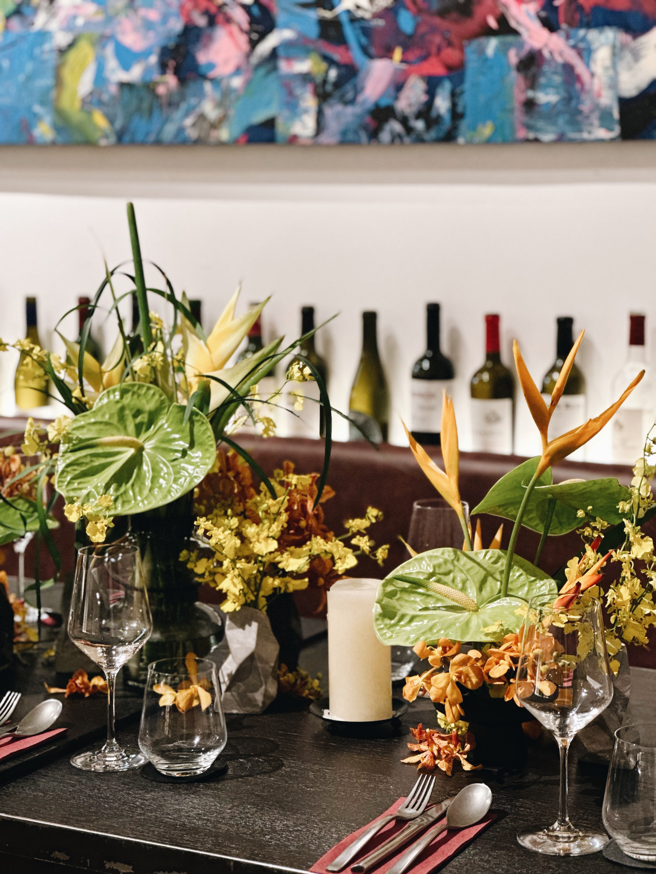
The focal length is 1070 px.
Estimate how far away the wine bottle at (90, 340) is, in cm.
293.4
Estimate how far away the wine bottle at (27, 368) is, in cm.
297.1
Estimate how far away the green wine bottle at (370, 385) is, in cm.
264.1
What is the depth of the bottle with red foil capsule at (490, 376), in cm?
239.1
